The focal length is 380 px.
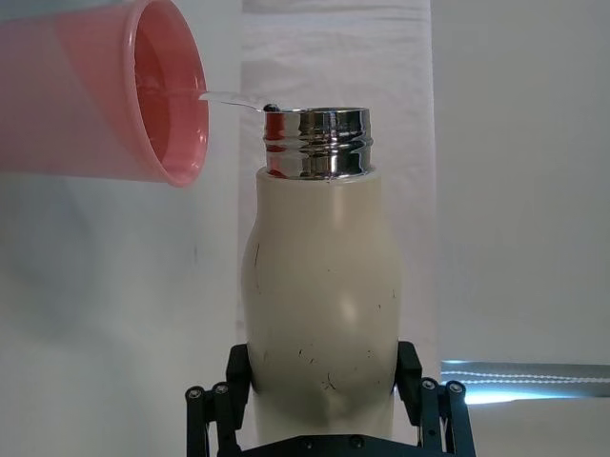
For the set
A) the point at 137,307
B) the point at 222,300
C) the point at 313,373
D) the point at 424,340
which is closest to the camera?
the point at 313,373

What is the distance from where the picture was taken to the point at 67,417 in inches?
7.64

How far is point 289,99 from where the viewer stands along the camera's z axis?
636mm

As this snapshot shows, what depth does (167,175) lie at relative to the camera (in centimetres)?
13.5

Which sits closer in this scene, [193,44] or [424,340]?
[193,44]

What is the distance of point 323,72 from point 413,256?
1.129 feet

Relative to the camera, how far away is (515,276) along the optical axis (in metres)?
0.81

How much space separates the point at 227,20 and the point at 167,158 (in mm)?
442

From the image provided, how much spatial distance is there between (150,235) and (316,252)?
0.671ft

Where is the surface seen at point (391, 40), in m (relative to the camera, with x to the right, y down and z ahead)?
(0.143, -0.333, 0.638)

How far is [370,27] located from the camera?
64.2cm

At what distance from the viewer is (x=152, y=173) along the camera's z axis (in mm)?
134

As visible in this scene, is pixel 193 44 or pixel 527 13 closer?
pixel 193 44

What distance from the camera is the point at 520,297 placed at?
2.668ft

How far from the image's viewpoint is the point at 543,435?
2.643 feet

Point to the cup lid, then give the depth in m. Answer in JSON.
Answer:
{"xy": [113, 89], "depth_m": 0.114}

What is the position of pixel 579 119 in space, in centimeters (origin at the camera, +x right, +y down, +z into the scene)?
(57.7, -24.5, 79.2)

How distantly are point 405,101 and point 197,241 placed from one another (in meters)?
0.43
